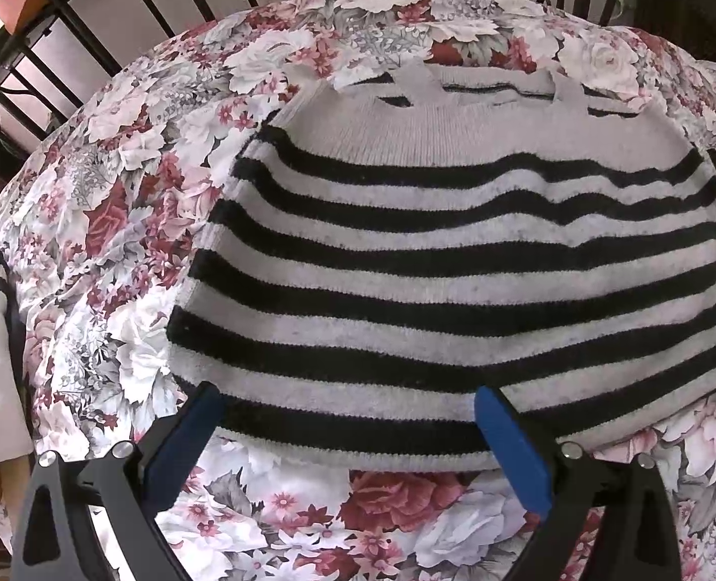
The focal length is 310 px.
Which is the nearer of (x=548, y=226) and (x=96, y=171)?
(x=548, y=226)

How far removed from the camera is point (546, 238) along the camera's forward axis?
13.2 cm

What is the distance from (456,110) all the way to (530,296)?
0.438ft

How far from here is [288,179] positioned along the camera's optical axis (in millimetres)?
168

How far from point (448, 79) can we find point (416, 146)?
0.263 ft

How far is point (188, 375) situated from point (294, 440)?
0.054 metres

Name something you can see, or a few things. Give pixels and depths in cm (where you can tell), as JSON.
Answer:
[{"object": "floral cloth", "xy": [99, 230], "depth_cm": 21.3}, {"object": "dark metal rack", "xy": [32, 87]}]

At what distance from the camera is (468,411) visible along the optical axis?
0.116 meters

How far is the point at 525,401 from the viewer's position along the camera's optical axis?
4.45 inches

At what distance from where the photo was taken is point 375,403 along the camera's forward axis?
121 mm

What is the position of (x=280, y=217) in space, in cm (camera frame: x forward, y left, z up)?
(16.2, 4.2, 4.0)

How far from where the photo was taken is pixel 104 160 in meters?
0.216

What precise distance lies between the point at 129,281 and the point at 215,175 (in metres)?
0.106

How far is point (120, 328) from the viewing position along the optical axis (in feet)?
0.594

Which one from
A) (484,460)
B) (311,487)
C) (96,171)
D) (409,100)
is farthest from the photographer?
(96,171)

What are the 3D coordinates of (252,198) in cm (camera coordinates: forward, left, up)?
(14.8, 5.3, 4.7)

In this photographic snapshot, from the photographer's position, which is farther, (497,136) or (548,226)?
(497,136)

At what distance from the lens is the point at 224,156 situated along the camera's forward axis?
0.205 metres
